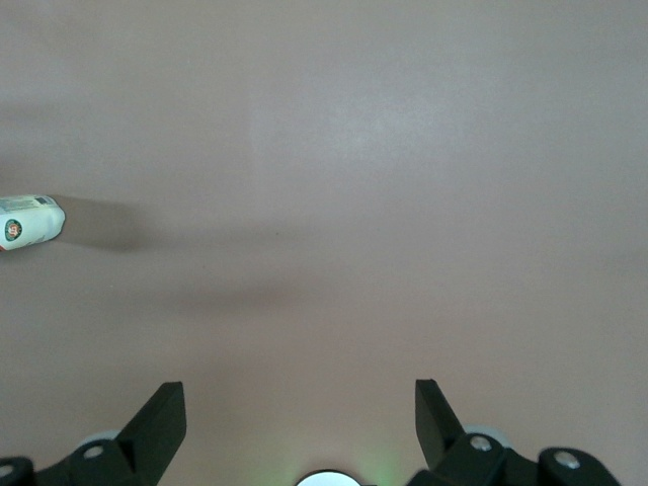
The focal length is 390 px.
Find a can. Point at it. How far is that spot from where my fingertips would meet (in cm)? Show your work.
Where the fingertips would meet: at (300, 387), depth ~ 16.4 cm
Can: at (30, 224), depth ~ 53.3 cm
Forward = object depth - fingertip depth = 53.3 - 16.4 = 36.9 cm
Right of the fingertips ~ -39.5 cm
Down from the fingertips ~ -8.8 cm
Straight-line distance = sqrt(forward**2 + right**2 + down**2) = sqrt(36.9**2 + (-39.5)**2 + (-8.8)**2) = 54.8 cm
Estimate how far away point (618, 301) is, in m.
0.674
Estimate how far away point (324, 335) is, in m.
0.676
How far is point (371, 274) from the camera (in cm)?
65.6
